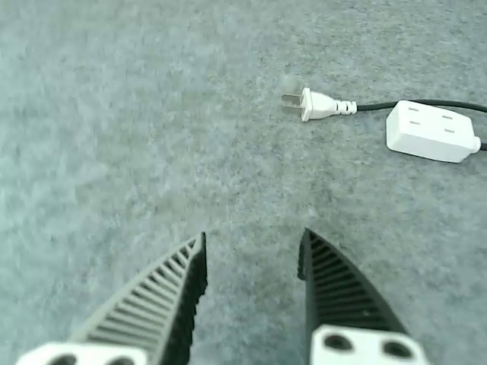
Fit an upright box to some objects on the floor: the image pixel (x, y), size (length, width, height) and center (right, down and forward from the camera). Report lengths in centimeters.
- white power plug: [415, 128], [5.3, 2.8, 2.3], [11.9, -3.0, 22.1] cm

